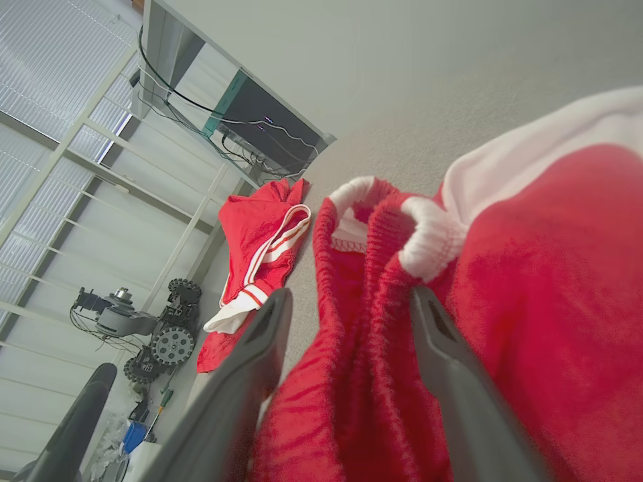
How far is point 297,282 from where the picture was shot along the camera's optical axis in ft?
0.999

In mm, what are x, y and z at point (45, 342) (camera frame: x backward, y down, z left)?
(-2201, 666, 1813)

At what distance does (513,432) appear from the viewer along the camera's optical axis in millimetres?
56

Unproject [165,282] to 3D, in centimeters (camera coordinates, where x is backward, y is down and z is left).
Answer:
(-249.7, 31.2, 114.9)

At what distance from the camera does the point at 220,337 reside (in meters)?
0.368

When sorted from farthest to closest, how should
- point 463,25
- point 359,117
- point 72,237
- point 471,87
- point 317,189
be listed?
point 72,237 → point 359,117 → point 463,25 → point 317,189 → point 471,87

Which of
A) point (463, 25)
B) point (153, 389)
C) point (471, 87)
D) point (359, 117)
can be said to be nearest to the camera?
point (471, 87)

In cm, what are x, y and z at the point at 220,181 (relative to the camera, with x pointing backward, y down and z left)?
(-280.2, -48.1, 81.8)

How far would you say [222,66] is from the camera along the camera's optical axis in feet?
8.559

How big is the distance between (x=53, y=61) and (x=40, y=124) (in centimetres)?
41.5

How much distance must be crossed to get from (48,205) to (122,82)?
95.7cm

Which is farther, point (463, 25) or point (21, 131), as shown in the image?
point (21, 131)

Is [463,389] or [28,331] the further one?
[28,331]

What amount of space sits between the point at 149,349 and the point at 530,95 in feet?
7.137

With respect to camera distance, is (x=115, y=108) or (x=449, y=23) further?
(x=115, y=108)

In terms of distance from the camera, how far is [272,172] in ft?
6.436

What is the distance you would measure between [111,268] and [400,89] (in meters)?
2.367

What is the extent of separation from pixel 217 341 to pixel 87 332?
247.3cm

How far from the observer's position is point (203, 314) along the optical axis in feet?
6.576

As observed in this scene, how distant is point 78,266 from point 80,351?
58.9 centimetres

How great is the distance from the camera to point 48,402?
2.195m

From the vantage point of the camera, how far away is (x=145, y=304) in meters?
2.405

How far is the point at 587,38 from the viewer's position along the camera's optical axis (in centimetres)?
18.3
